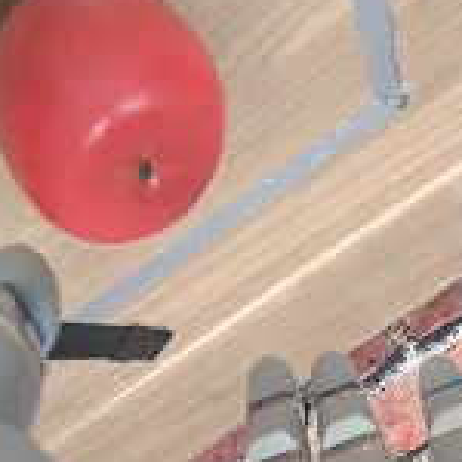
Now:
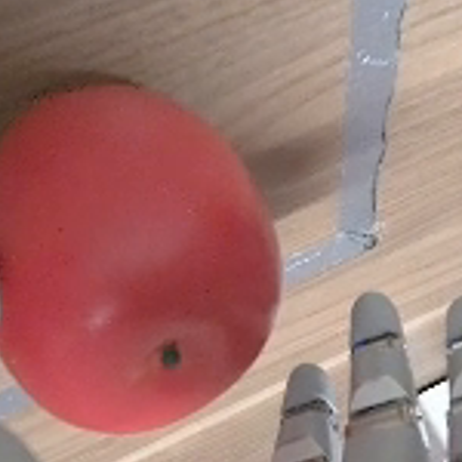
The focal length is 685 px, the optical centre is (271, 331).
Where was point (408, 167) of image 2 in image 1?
[418, 35]
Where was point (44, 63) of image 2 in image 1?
hidden
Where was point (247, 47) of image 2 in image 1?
out of view
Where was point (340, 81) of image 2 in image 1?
out of view
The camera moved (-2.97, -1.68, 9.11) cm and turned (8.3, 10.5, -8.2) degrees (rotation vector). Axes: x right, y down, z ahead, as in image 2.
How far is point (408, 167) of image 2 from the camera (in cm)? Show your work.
In image 1: (418, 35)
Lens distortion: small, but non-square pixels can throw off triangulation
Depth by eye ≈ 26.4 cm
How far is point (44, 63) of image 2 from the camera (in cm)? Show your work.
In image 1: hidden, so can't triangulate
Depth by eye ≈ 16.4 cm
